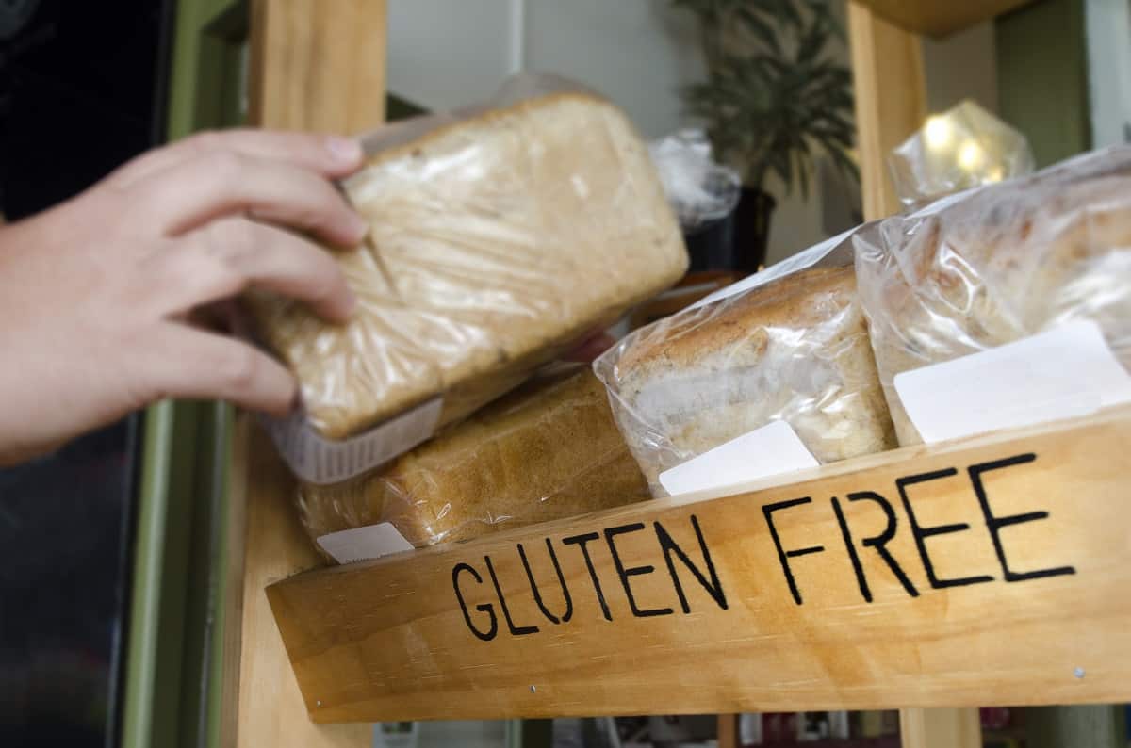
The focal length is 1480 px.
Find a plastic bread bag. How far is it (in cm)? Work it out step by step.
Position in the image: (471, 270)
Edge pixels: (278, 443), (631, 124)
Span in the image = sqrt((631 - 278)^2 + (443 - 124)^2) = 476 px
True span ≈ 21.5 cm
Distance = focal length * true span / span in the image = 1480 * 21.5 / 476 = 66.8 cm
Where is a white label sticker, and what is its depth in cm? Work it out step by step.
Position in the image: (350, 449)
Edge pixels: (282, 454), (434, 430)
Span in the image = sqrt((434 - 282)^2 + (454 - 430)^2) = 154 px
True span ≈ 7.2 cm
Distance = focal length * true span / span in the image = 1480 * 7.2 / 154 = 69.2 cm
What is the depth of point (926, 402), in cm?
60.5
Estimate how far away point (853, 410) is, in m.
0.673
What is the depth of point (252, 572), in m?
0.871
